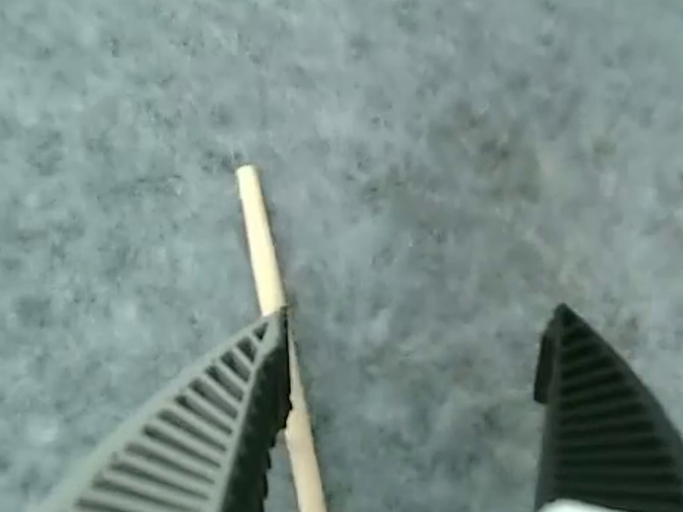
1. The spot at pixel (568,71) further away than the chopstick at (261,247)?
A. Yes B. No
A
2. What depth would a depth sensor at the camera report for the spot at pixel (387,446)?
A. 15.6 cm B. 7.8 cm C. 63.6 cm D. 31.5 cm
A
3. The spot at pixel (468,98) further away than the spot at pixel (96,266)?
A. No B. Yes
B
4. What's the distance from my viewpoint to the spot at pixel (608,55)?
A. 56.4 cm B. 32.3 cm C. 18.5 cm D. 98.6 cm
C
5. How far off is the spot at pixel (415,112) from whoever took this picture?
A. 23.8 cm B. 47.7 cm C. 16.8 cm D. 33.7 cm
C
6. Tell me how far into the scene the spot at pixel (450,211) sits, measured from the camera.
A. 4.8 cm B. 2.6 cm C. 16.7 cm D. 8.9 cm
C
